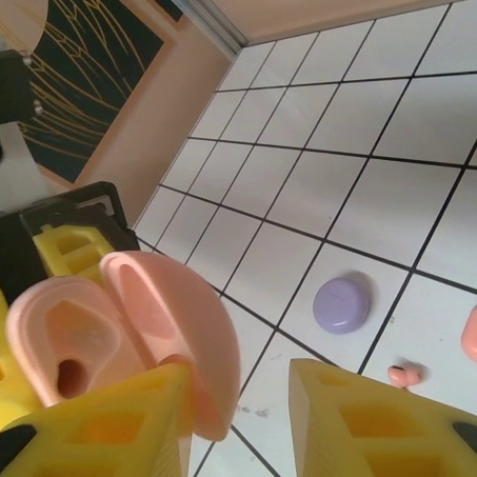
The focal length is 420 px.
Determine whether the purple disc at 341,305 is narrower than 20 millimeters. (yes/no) no
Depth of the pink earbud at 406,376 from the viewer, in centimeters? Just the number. 29.5
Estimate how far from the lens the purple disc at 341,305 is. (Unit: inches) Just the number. 13.7
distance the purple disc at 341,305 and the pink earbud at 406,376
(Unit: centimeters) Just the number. 7.5
